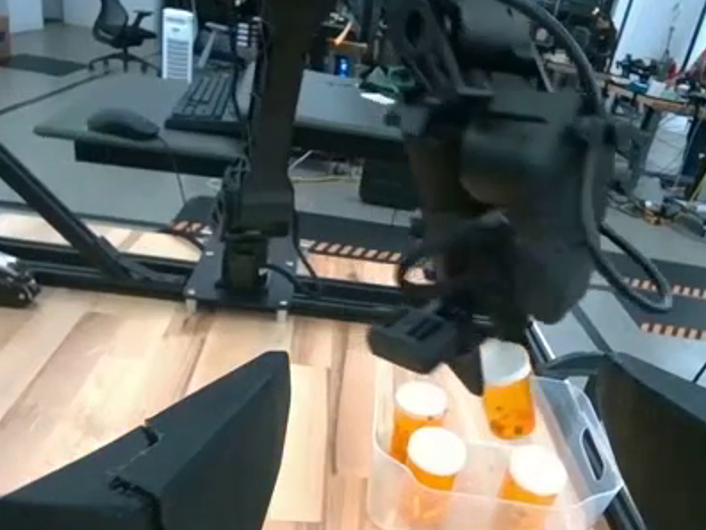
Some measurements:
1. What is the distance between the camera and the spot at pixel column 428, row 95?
33.3 cm.
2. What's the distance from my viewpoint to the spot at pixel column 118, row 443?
7.1 cm.
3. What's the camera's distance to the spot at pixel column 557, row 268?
32.6 cm.
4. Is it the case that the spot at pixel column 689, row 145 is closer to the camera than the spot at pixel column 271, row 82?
No.
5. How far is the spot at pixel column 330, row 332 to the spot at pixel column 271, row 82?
29.3 cm.
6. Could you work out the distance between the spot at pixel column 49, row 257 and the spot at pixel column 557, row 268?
62.9 cm.
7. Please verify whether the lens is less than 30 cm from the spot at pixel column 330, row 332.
No.
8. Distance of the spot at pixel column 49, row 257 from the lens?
72.7 cm.
